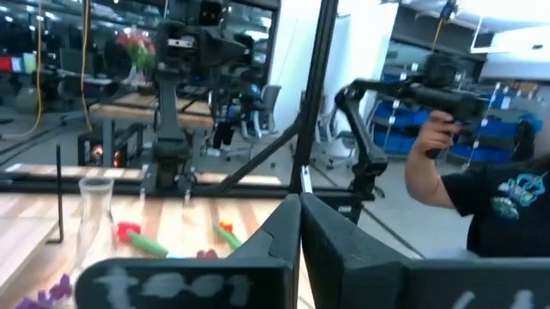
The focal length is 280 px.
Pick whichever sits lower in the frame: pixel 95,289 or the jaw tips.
pixel 95,289
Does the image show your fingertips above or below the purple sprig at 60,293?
above
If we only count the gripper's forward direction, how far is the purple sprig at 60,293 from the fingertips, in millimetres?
~189 mm
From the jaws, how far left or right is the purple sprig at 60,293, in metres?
0.303 m left
